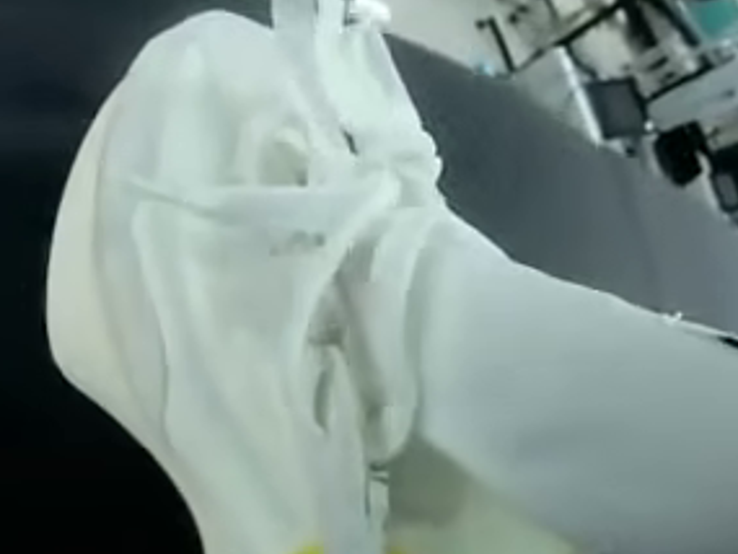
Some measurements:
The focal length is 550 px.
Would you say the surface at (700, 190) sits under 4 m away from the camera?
Yes
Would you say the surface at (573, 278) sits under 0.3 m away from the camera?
No
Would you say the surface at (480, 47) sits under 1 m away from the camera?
No
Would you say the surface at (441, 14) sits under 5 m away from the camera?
Yes
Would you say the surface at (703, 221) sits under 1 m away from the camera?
Yes
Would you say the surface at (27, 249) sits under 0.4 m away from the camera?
Yes
